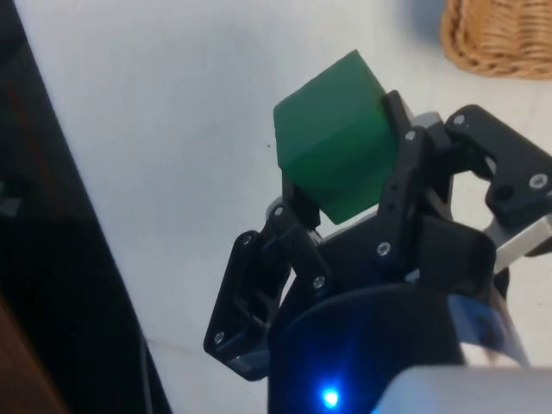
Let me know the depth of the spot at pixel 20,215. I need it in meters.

1.567 m

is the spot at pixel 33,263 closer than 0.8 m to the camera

no

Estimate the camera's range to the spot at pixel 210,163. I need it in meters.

0.467 m

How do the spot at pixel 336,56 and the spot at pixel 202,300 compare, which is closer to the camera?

the spot at pixel 336,56

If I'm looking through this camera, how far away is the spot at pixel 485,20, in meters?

0.336 m

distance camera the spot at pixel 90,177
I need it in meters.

0.489 m

